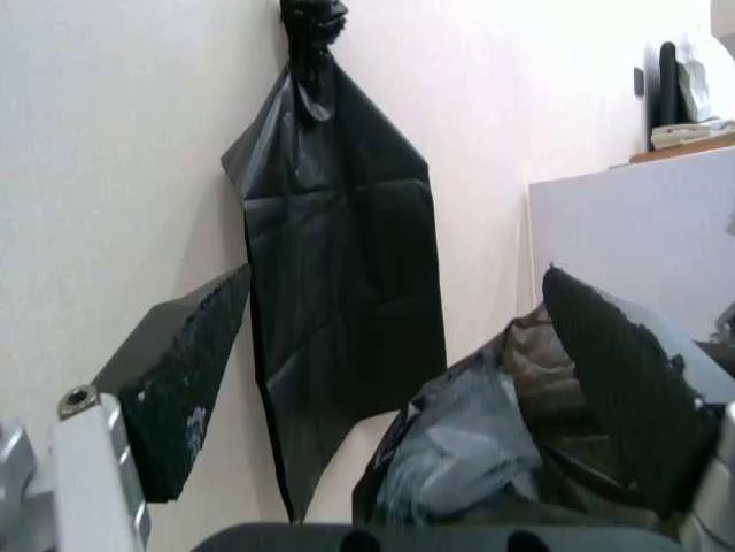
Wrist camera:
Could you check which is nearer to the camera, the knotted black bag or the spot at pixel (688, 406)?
The spot at pixel (688, 406).
